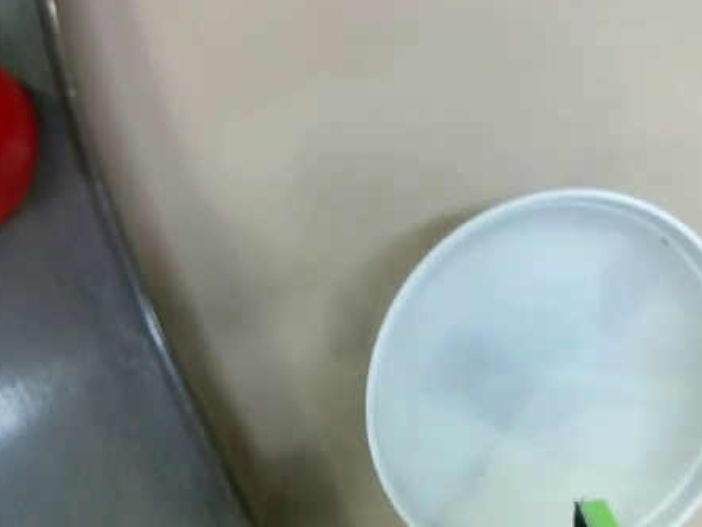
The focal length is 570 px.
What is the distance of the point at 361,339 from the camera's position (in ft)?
0.611

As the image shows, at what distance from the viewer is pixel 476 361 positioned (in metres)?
0.178

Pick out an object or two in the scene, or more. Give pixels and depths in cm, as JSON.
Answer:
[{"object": "small white bowl", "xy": [560, 379], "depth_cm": 18.0}]

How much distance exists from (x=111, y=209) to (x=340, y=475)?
0.392 feet

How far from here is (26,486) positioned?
7.38 inches

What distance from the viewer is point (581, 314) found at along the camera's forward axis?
0.584 ft

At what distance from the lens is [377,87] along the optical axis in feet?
0.582

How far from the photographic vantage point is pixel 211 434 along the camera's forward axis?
0.181 metres

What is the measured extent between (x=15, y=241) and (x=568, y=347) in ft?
0.637

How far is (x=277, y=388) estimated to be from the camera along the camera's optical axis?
185 millimetres

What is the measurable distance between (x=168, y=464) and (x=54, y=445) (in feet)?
0.150

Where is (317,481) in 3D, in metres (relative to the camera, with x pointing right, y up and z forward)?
(-0.012, -0.076, 0.190)

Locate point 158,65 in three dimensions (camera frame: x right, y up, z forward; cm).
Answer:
(-6.2, 6.5, 17.3)

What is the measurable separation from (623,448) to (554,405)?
1.38 inches

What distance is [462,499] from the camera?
17.7 centimetres
